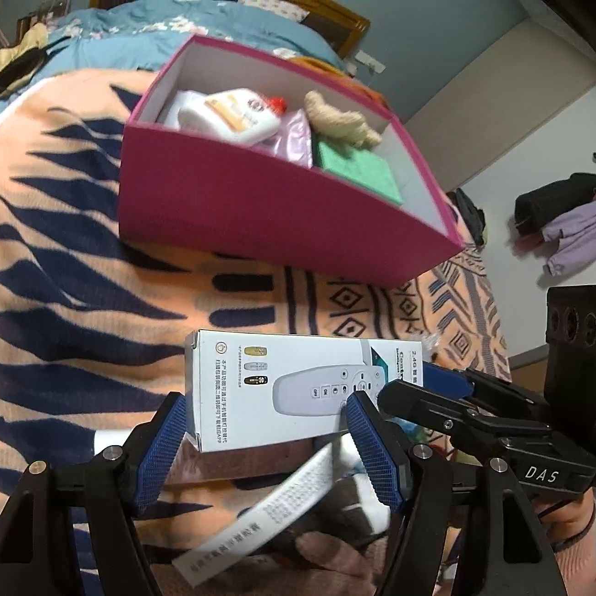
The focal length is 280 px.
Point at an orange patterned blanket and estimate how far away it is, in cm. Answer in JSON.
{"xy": [61, 275], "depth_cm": 15.9}
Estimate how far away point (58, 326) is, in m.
0.128
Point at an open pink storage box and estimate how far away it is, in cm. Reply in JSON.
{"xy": [267, 220], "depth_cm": 18.9}
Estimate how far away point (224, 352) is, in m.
0.100
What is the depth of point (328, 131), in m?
0.253
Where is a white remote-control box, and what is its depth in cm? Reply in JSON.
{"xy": [290, 390], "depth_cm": 11.0}
